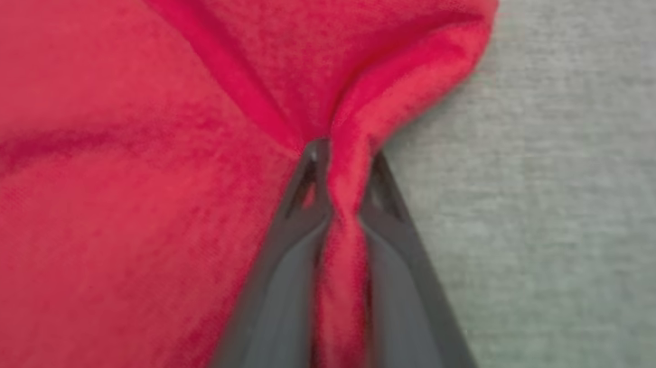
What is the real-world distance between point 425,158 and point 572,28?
0.176 feet

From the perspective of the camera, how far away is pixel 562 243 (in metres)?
0.088

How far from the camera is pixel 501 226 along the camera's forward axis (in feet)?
0.292

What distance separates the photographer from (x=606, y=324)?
0.082 meters

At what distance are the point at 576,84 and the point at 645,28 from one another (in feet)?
0.091

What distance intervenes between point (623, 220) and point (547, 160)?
1.9 centimetres

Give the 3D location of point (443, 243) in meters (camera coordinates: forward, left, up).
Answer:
(0.088, -0.023, -0.012)

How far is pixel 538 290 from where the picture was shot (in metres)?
0.085

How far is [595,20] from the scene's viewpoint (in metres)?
0.105

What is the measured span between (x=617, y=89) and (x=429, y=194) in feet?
0.173

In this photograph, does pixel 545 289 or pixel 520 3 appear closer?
pixel 545 289

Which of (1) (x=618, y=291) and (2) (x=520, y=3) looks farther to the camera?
(2) (x=520, y=3)

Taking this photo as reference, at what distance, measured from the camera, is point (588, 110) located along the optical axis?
0.318ft

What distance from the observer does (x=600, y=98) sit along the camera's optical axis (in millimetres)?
98

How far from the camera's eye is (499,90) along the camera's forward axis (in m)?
0.100

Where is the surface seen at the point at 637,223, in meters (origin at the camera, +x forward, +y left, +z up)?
(0.088, -0.063, -0.008)

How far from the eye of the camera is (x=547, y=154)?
0.094 meters

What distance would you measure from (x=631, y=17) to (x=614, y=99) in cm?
2.7

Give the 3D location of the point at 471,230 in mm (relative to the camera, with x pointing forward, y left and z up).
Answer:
(89, -29, -9)
